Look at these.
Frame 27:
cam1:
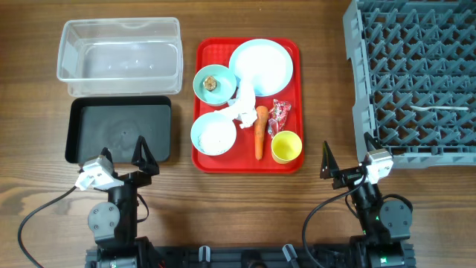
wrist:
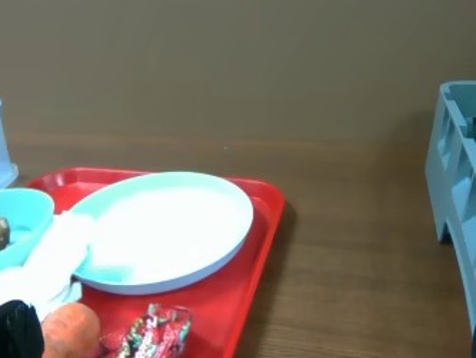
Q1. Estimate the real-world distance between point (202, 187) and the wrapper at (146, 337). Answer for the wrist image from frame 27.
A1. 20.7 cm

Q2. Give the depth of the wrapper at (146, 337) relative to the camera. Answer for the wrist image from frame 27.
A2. 32.2 cm

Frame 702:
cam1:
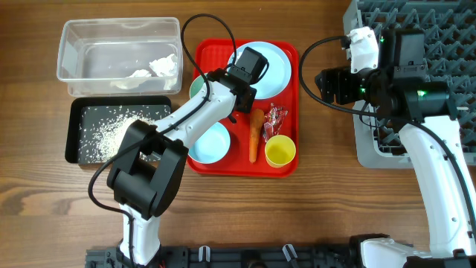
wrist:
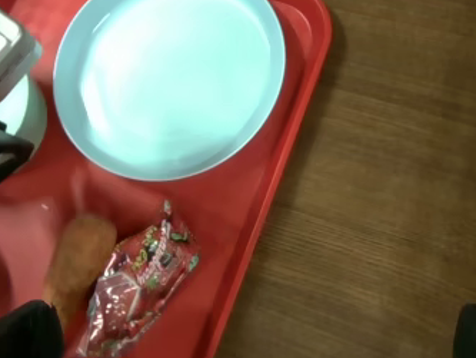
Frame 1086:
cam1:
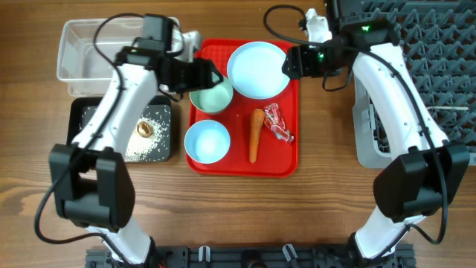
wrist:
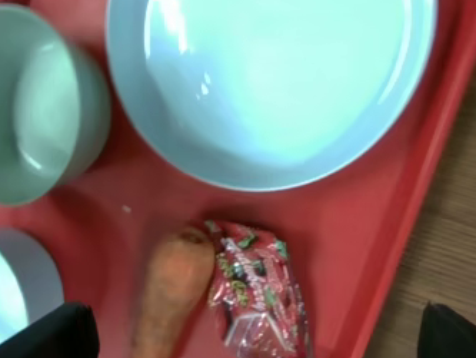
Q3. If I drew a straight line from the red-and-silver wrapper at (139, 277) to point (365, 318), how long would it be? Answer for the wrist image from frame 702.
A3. 15.8 cm

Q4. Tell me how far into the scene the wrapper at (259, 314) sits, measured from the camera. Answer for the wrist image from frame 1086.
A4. 27.0 cm

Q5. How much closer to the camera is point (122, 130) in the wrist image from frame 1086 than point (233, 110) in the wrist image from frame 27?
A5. 33.7 cm

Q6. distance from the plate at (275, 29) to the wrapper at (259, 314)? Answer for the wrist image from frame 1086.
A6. 16.3 cm

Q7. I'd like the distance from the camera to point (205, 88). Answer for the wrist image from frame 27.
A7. 63.6 cm

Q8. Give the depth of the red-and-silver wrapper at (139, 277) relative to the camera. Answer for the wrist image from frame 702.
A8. 33.0 cm

